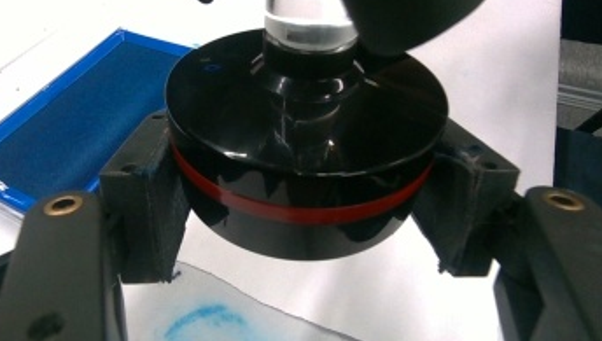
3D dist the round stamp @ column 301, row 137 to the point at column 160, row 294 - 118 millimetres
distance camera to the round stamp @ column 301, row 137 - 72 millimetres
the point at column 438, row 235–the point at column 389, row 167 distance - 31 millimetres
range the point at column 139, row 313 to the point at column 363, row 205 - 121 millimetres
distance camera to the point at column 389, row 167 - 71 millimetres
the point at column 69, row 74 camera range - 220 millimetres
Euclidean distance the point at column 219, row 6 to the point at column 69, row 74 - 130 millimetres
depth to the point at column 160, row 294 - 156 millimetres
